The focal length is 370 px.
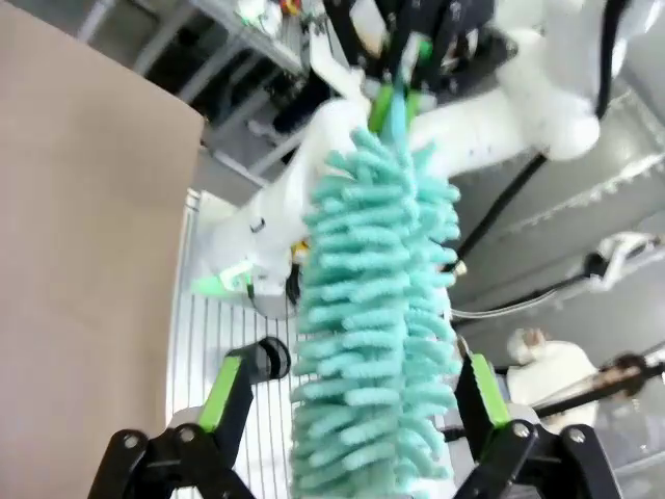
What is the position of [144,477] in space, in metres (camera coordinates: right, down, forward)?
(-0.053, 0.056, 0.081)

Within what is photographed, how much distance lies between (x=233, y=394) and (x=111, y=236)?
460 mm

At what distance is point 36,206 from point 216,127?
4.511 ft

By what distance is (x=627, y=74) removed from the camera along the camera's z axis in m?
1.404

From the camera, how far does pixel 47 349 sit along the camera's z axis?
32.8 cm

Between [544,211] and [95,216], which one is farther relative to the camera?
[544,211]

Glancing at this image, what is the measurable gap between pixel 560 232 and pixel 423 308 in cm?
185.2

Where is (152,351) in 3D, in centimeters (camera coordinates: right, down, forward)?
(-24.5, 10.8, 44.0)

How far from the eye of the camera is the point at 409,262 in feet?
0.514

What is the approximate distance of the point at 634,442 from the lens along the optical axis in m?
1.284

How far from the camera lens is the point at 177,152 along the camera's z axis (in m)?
0.646

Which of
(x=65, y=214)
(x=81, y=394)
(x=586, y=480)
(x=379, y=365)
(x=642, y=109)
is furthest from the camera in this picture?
(x=642, y=109)

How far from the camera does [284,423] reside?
1.965 ft

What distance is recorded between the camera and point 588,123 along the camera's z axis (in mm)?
381

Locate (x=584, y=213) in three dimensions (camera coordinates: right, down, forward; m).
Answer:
(1.215, -0.276, 1.581)

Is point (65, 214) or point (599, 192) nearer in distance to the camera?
point (65, 214)

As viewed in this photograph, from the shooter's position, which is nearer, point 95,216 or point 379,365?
point 379,365

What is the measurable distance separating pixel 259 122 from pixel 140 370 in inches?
65.59

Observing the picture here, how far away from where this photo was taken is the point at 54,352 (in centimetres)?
33.4

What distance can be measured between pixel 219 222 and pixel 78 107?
0.342 meters

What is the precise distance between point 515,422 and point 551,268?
6.123 ft

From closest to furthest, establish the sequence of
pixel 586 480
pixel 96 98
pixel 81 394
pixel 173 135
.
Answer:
1. pixel 586 480
2. pixel 81 394
3. pixel 96 98
4. pixel 173 135

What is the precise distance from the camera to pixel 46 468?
0.264 metres
